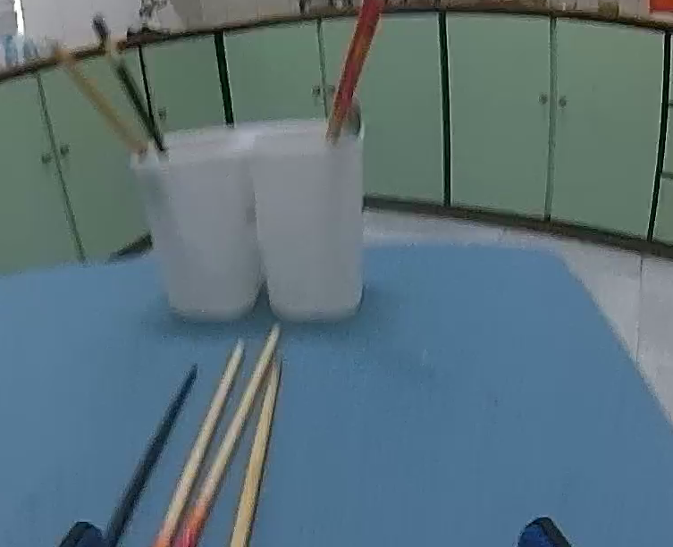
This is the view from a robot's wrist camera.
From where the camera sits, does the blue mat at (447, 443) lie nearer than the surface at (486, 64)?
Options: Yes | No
Yes
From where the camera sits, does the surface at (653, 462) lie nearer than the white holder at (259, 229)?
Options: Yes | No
Yes
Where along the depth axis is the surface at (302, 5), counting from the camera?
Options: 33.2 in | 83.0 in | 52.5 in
83.0 in
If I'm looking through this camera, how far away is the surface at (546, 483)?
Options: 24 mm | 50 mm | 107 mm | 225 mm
225 mm
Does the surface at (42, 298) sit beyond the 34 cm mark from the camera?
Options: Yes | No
Yes
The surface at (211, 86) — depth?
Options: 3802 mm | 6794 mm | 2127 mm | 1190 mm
2127 mm
